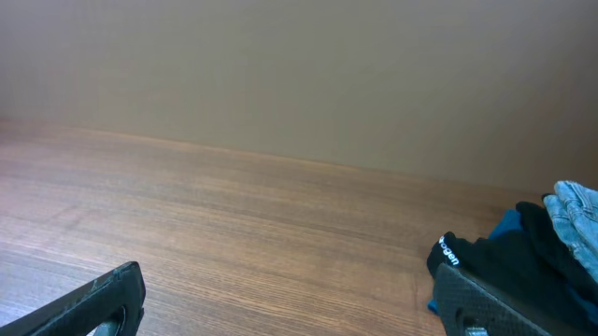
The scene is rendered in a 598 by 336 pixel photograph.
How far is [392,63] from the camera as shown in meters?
0.53

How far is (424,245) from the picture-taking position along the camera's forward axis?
1.342 ft

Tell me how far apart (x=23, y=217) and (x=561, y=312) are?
2.129 feet

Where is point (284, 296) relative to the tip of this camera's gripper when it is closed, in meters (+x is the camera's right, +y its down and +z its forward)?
(-0.012, 0.102, 0.224)

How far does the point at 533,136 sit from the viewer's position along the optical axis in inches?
20.73

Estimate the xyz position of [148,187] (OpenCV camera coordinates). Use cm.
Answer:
(-24.6, 3.4, 50.2)

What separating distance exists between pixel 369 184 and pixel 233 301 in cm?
33.4

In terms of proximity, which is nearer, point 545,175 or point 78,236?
point 78,236

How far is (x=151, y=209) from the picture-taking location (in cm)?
44.5

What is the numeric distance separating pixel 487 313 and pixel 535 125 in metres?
0.59

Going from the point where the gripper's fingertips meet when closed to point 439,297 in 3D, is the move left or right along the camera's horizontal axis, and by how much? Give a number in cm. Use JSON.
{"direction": "right", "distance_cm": 4.4}

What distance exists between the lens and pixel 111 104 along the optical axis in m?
0.69

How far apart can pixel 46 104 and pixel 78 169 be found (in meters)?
0.33

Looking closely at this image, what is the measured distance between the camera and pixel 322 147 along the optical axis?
62.4cm

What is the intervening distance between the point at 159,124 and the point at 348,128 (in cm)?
42.5

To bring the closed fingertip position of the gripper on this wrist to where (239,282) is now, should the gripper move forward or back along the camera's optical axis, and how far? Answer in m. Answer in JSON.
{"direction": "forward", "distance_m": 0.237}

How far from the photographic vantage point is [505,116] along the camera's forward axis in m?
0.52

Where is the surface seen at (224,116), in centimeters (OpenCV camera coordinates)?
(-15.1, -10.7, 64.1)

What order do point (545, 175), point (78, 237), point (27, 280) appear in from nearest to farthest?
point (27, 280) → point (78, 237) → point (545, 175)

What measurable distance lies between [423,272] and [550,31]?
0.42m

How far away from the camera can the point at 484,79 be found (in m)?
0.50

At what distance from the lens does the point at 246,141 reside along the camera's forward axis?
2.152ft

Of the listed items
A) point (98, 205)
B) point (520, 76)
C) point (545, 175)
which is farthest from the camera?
point (545, 175)

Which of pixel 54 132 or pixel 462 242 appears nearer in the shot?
pixel 462 242

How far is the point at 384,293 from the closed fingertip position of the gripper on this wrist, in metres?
0.27

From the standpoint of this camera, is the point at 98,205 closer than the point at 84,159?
Yes

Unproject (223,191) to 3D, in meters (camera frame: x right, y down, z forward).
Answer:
(-0.120, 0.041, 0.504)
